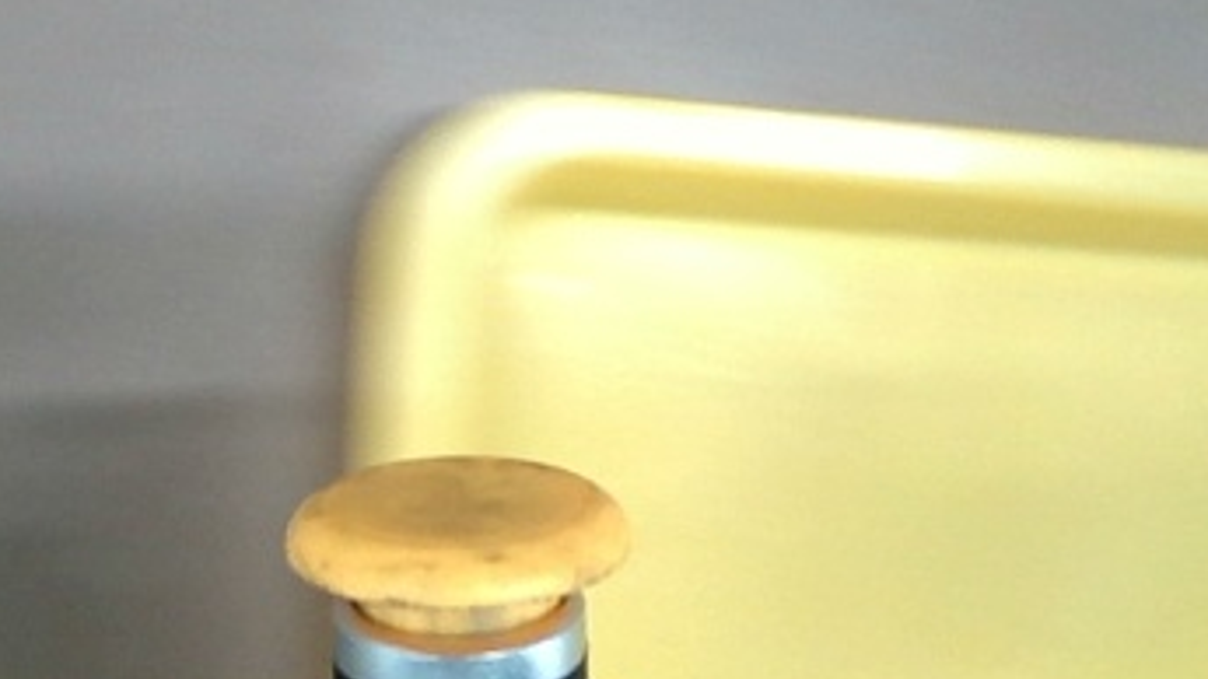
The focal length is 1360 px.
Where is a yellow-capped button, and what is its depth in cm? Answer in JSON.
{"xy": [460, 533], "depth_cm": 14.8}
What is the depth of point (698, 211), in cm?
30.1
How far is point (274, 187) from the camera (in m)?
0.287
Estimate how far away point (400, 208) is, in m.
0.275
